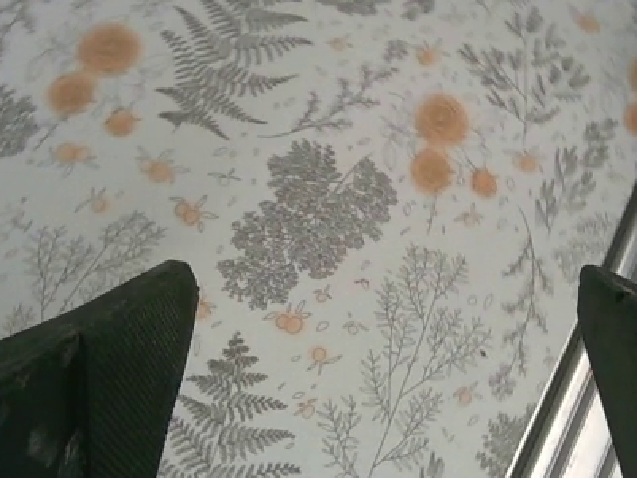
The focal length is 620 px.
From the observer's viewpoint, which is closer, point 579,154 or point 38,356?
point 38,356

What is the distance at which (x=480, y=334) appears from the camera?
1.333 feet

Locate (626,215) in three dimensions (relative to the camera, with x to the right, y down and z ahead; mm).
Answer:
(225, -17, 434)

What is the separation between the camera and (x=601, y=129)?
450 mm

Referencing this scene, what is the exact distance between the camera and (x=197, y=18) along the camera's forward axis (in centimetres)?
44.9

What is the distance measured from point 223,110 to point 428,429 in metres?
0.251

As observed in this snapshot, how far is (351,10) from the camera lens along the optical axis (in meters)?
0.460

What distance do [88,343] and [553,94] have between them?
0.431 metres

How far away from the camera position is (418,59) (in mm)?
453

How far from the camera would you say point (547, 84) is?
17.95 inches

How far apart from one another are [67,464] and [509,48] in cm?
44.6

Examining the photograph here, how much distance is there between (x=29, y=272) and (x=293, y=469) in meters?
0.200

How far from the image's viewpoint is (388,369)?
397 millimetres

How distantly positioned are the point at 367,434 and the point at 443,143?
0.203m

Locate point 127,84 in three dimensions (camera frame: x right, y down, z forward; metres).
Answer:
(-0.129, -0.106, 0.433)

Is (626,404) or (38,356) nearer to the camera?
(38,356)

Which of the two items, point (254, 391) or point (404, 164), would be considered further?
point (404, 164)

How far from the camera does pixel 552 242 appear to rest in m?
0.425

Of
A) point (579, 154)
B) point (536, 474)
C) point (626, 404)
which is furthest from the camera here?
point (579, 154)

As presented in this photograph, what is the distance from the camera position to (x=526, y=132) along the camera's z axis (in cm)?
44.4

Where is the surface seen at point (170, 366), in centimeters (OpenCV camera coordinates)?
(-3.1, 2.7, 13.8)

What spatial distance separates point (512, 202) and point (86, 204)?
285 mm

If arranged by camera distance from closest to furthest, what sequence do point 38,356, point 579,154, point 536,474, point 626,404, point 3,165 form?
point 38,356
point 626,404
point 536,474
point 3,165
point 579,154
